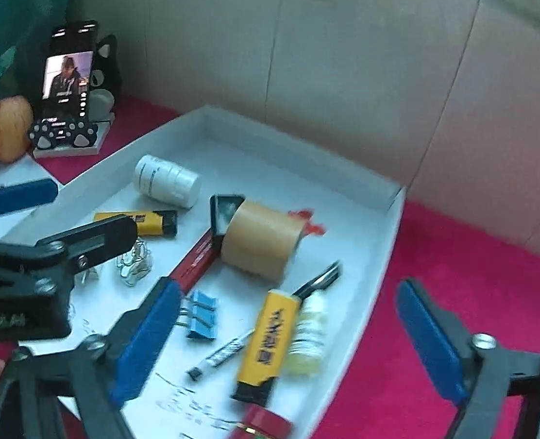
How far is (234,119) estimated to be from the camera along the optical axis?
32.9 centimetres

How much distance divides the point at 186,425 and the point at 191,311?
0.080 meters

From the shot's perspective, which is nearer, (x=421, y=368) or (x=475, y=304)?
(x=421, y=368)

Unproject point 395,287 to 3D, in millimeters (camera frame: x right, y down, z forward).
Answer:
(109, 62, 244)

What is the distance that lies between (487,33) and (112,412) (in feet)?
1.153

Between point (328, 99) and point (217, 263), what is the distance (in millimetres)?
208

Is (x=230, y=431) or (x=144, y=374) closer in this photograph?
(x=144, y=374)

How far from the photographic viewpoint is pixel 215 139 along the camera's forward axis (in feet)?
1.168

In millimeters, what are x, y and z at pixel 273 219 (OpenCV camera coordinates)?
(3, 0, 214)

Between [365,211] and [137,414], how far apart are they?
10.95 inches

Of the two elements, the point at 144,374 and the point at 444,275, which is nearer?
the point at 144,374

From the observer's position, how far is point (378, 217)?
0.299 m

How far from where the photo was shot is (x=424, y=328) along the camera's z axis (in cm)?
8.4

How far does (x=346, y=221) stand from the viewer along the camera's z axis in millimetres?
292

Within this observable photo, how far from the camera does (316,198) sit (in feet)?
1.016

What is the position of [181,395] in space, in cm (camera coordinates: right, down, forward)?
(-5.8, 11.4, 16.4)

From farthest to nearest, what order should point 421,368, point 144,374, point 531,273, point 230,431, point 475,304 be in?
point 531,273
point 475,304
point 421,368
point 230,431
point 144,374

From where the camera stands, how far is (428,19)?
0.675ft

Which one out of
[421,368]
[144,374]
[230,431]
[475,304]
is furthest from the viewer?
[475,304]

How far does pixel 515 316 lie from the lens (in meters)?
0.220

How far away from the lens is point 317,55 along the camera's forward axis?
27.8cm

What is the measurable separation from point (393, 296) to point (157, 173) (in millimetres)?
234
